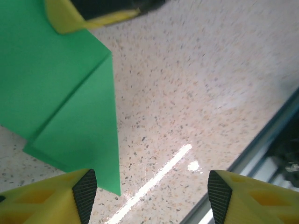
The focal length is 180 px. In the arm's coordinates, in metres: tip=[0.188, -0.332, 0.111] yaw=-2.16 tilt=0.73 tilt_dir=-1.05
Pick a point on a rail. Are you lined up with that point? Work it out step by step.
Rail: at (261, 154)
Going straight down, the gripper lands at: (120, 162)
Gap right in the image ≈ 0.199 m
Gap up in the image ≈ 0.003 m
Image right, in the arm's axes = (cos(yaw), sin(yaw)) = (cos(-2.16), sin(-2.16)) = (-0.556, -0.831)
Image up, in the arm's axes = (-sin(yaw), cos(yaw)) = (0.831, -0.556)
Move = gap right × image right + gap up × image up = 0.199 × (-0.556, -0.831) + 0.003 × (0.831, -0.556) = (-0.108, -0.167) m
Target = tip + move = (0.188, -0.332) + (-0.108, -0.167) = (0.080, -0.499) m
Distance to move = √((-0.108)² + (-0.167)²) = 0.199 m
Lined up (within 0.02 m)? 0.199 ≥ 0.02, so no
